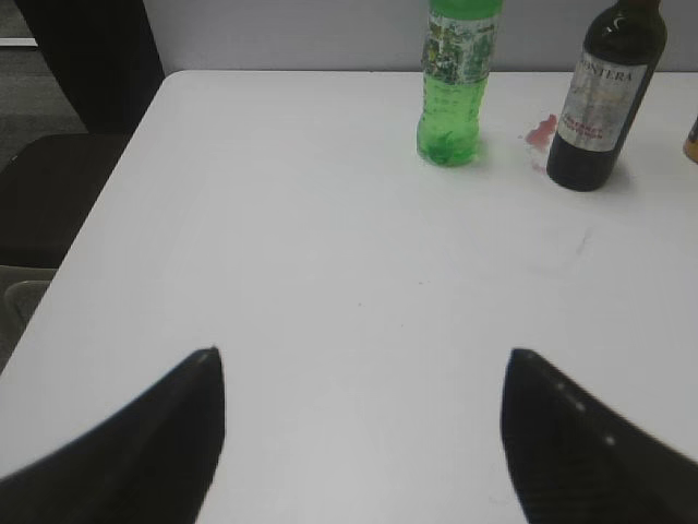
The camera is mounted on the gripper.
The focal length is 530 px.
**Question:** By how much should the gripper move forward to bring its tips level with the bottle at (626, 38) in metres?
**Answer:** 0.326

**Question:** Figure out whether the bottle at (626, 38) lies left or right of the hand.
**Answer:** right

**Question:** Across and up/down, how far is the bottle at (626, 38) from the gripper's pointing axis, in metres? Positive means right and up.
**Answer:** 0.198, 0.076

